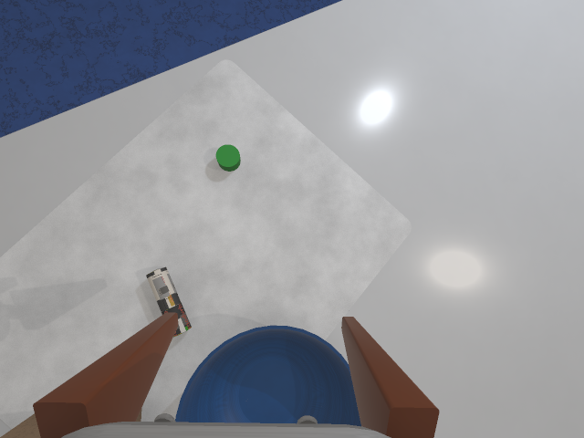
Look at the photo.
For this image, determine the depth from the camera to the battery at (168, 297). approx. 29.2 centimetres
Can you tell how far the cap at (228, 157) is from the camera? approx. 32.3 centimetres
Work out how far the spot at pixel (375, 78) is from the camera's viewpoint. approx. 38.0 centimetres
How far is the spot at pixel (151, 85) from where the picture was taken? approx. 34.2 centimetres
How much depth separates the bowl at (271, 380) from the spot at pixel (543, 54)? approx. 11.2 centimetres
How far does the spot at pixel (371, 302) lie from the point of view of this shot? approx. 33.8 centimetres
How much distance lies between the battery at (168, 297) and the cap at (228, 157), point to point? approx. 16.4 centimetres
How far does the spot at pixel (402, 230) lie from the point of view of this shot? approx. 35.4 centimetres
